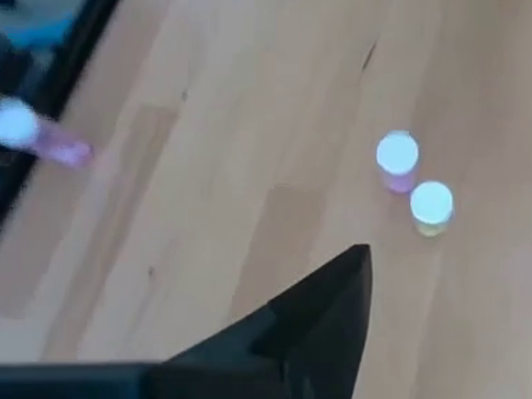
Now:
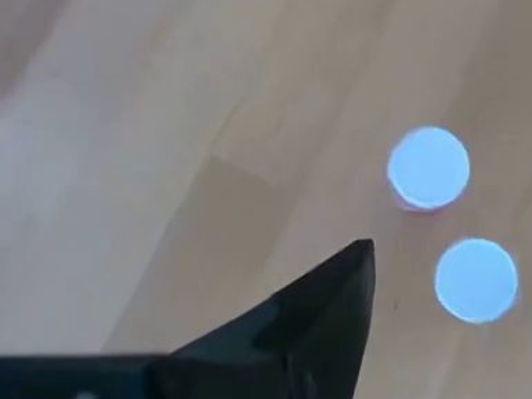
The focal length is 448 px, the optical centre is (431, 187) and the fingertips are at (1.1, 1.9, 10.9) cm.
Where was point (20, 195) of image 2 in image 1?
[166, 225]
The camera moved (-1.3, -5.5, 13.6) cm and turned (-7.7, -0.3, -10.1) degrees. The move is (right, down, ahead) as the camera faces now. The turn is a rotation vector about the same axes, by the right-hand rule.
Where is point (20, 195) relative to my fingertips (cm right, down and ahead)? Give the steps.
Same point in image 1: (166, 225)
Lens distortion: small
Corrected for the turn = (166, 225) rotated by (7.7, 0.3, 10.1) degrees = (171, 118)
Parallax in x = 171 - 20 = 151 px
Pixels from centre = 171 - 431 = -260 px
Depth = (focal length * move right - pixels from centre * move ahead) / parallax = (448 * (-1.3) - (-260) * 13.6) / 151 = (-582.4 - (-3536)) / 151 = 2953.6 / 151 = 19.6 cm
Right of the camera ≈ -18.3 cm
Down from the camera ≈ 0.3 cm
Offset = (right, down, depth) - fingertips = (-18.3, 0.3, 19.6) - (1.1, 1.9, 10.9) = (-19.4, -1.6, 8.7) cm
Between the fingers? no
